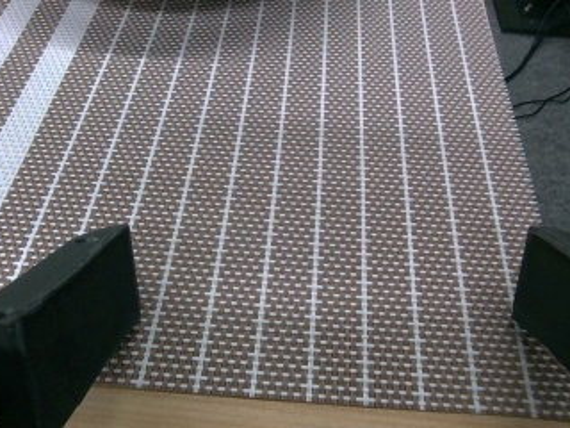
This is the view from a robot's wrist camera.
1. Seen from the camera, which is farther off, pixel (496, 120) or pixel (549, 120)?
[A] pixel (496, 120)
[B] pixel (549, 120)
[B] pixel (549, 120)
2. Pixel (95, 223) is how far from the camera?
[A] 6.3 centimeters
[B] 18.7 centimeters
[C] 32.0 centimeters
[D] 10.9 centimeters
[D] 10.9 centimeters
3. Is pixel (342, 238) less than 20 centimeters away from where the picture was taken?
[A] Yes
[B] No
[A] Yes
4. What's the spatial distance between pixel (342, 238) and pixel (496, 120)?
[A] 3.4 centimeters
[B] 7.0 centimeters
[B] 7.0 centimeters
